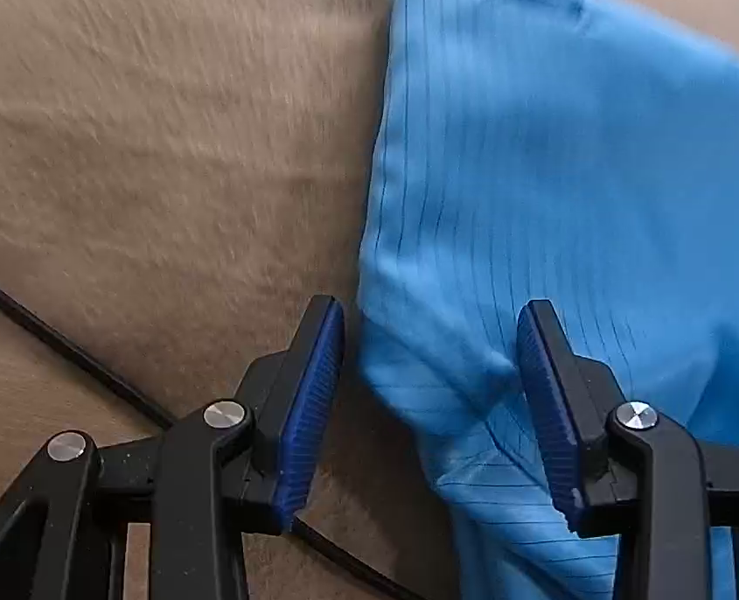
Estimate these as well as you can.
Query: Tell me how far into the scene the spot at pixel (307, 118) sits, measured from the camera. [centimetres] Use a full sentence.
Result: The spot at pixel (307, 118) is at a depth of 13.9 cm.
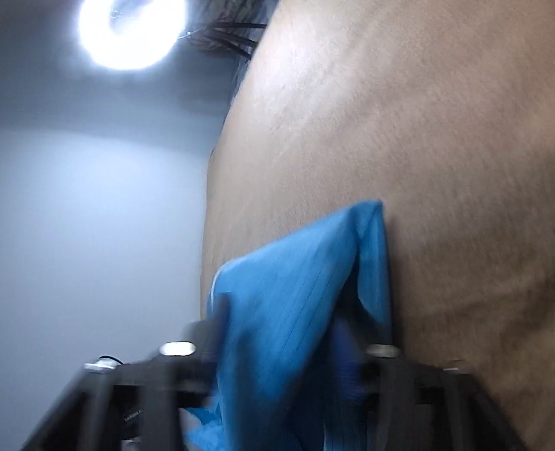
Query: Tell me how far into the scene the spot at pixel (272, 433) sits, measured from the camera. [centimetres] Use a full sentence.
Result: The spot at pixel (272, 433) is at a depth of 8.6 cm.
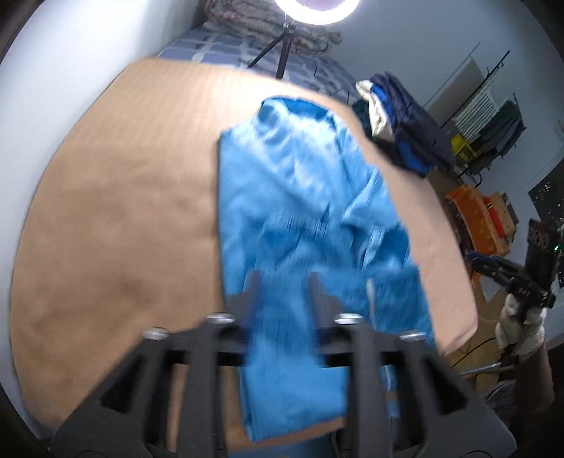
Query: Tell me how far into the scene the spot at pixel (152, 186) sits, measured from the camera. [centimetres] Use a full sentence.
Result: The spot at pixel (152, 186) is at a depth of 23.7 cm.
